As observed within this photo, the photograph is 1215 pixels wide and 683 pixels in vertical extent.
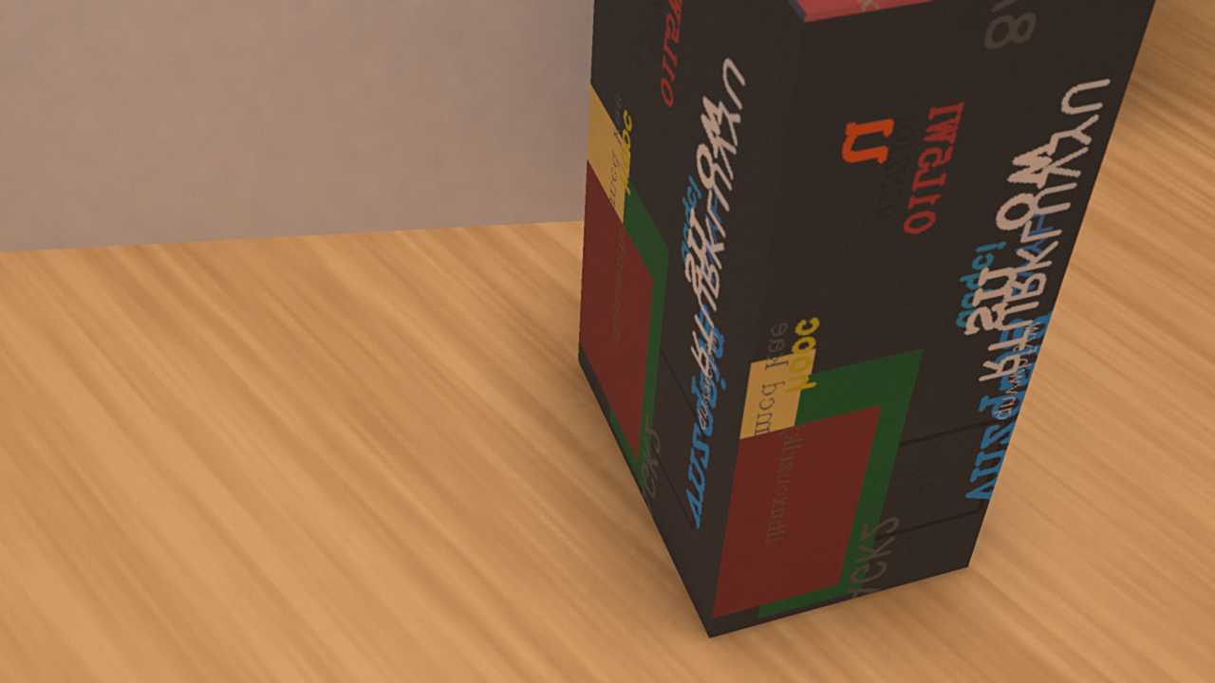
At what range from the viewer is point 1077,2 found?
0.262 meters

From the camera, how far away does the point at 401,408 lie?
405 millimetres

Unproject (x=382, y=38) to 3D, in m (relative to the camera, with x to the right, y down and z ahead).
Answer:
(-0.057, -0.077, 0.408)

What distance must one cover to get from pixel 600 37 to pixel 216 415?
0.140 m

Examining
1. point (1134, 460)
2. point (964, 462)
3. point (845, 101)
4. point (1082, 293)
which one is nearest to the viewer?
point (845, 101)

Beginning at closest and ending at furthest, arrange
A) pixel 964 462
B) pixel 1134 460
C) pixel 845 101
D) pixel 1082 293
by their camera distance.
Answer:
pixel 845 101 → pixel 964 462 → pixel 1134 460 → pixel 1082 293

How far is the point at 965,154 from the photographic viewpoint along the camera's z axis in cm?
27.8

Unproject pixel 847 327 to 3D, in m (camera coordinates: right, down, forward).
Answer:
(0.045, -0.003, 0.299)

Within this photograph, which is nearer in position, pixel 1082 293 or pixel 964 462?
pixel 964 462

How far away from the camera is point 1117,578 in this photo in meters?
0.377

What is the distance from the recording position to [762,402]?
30.6 cm

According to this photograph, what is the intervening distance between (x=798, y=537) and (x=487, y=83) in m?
0.154

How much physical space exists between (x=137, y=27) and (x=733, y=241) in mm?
183

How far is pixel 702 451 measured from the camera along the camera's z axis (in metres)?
0.335

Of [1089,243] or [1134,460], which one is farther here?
[1089,243]

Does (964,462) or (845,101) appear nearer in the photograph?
(845,101)

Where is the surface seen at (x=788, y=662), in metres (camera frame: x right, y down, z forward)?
(0.040, 0.071, 0.356)

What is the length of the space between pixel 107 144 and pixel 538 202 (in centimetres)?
11.7

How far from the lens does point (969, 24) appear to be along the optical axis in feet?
0.842

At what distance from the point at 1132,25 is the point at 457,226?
228 mm

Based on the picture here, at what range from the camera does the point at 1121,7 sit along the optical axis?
0.266 metres

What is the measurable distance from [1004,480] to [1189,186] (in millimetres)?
142

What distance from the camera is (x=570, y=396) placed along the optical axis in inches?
16.17
